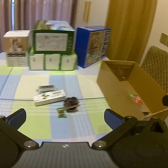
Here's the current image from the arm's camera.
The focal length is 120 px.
Question: depth from camera for the tablecloth @ (7,81)
[inches]
Answer: 19.5in

Question: Depth reading at point (55,79), in inches?
Answer: 23.1in

Question: Is point (55,126) nearer the camera than the white box @ (49,97) is?
Answer: yes

